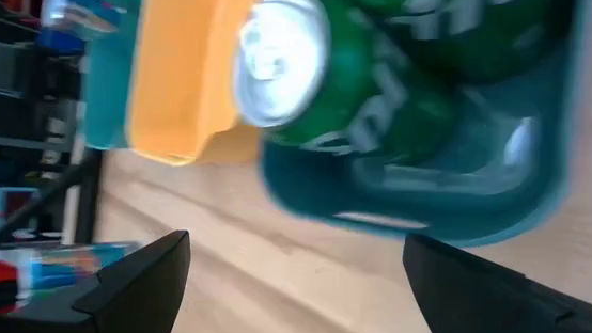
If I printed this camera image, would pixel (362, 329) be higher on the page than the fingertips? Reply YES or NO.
NO.
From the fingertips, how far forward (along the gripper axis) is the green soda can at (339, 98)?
0.038 meters.
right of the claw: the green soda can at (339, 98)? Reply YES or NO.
YES.
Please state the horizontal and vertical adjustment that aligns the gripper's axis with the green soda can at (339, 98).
0.017 meters to the right and 0.039 meters up.
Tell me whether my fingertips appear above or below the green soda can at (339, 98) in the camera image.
Below.
